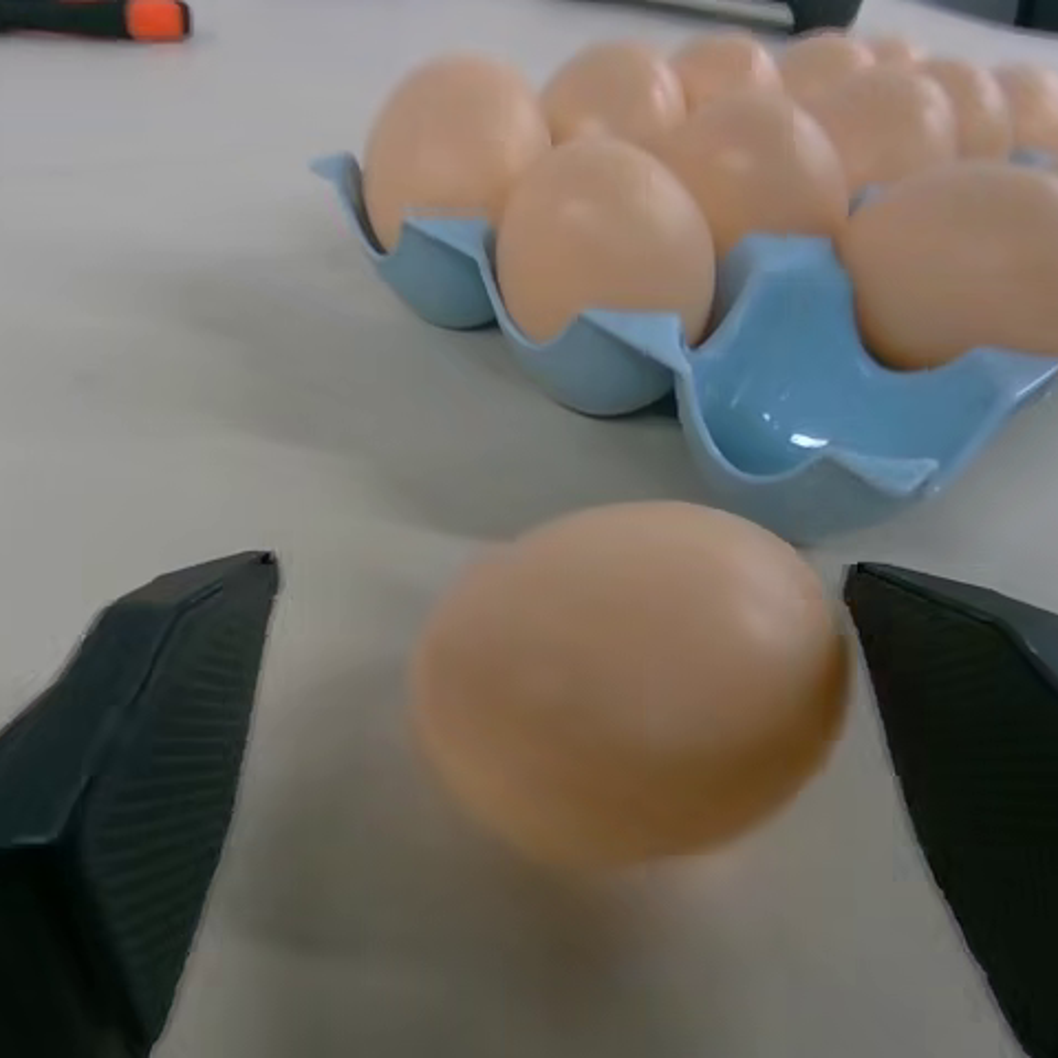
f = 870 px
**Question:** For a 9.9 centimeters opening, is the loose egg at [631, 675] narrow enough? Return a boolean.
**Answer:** True

